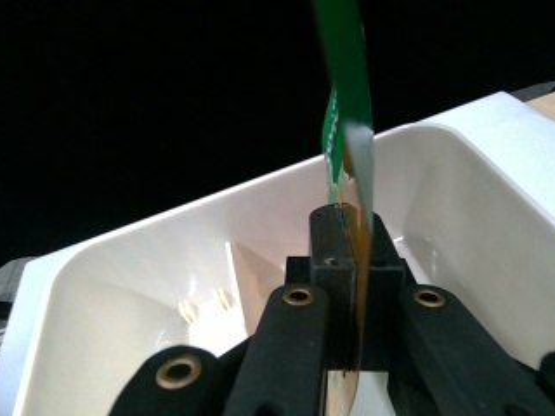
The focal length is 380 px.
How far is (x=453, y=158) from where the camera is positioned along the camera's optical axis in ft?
0.700

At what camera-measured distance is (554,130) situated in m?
0.320

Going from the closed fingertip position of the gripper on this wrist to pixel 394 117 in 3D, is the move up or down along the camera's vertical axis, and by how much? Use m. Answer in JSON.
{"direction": "up", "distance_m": 0.291}

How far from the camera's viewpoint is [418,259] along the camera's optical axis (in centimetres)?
25.9

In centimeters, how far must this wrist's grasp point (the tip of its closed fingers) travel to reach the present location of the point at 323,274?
3.5

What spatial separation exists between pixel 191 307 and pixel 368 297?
215 mm

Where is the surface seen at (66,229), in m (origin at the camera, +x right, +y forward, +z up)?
(-0.614, 1.142, -0.063)

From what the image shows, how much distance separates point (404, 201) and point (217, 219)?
130 mm

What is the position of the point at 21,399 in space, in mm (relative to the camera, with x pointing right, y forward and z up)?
(-104, 160, -78)

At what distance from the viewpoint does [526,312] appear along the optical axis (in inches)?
7.28

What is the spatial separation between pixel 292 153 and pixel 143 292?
0.841m

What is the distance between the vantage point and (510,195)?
6.73 inches

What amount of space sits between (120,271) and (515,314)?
228 mm

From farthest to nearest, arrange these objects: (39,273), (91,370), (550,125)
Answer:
(39,273), (550,125), (91,370)

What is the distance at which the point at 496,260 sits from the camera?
0.199 metres

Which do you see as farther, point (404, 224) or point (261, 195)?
point (404, 224)

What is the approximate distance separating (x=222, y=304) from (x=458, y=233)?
0.167 metres

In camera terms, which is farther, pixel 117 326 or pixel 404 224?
pixel 404 224

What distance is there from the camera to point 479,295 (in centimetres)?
22.3

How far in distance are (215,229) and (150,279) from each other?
2.21 inches

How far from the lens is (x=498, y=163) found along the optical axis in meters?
0.310

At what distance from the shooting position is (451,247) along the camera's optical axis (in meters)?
0.244

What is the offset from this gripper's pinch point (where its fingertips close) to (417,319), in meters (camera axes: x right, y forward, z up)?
(0.007, -0.049, -0.013)

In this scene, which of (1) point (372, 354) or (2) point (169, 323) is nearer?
(1) point (372, 354)

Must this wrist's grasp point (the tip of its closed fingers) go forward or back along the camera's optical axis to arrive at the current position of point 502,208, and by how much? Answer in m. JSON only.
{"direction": "forward", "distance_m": 0.069}

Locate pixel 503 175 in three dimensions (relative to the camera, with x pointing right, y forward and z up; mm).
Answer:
(110, 175, 16)

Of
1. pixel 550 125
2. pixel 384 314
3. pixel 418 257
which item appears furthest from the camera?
pixel 550 125
